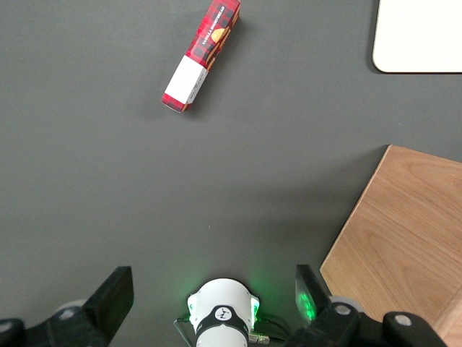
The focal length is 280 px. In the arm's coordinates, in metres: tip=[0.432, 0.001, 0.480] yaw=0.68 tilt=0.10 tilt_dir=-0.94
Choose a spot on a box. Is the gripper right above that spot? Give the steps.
Box: pixel (220, 18)
Going straight down, the gripper lands at: (227, 144)
Offset right in the image ≈ -0.005 m
Offset up in the image ≈ 0.228 m
Image right, in the arm's axes = (cos(yaw), sin(yaw)) = (cos(0.68), sin(0.68)) = (0.778, 0.629)
Image up, in the arm's axes = (-sin(yaw), cos(yaw)) = (-0.629, 0.778)
Move = offset right × image right + offset up × image up = -0.005 × (0.778, 0.629) + 0.228 × (-0.629, 0.778) = (-0.147, 0.174) m
New position = tip + move = (0.432, 0.001) + (-0.147, 0.174) = (0.285, 0.175) m
Length of the move = √((-0.147)² + 0.174²) = 0.228 m
Lined up (within 0.02 m)? 0.228 ≥ 0.02, so no
